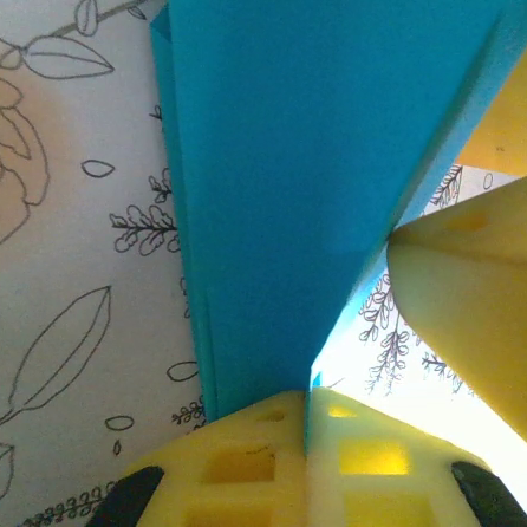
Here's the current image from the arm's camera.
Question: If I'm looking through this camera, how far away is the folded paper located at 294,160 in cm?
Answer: roughly 7.4 centimeters

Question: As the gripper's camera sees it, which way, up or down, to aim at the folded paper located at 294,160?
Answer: up

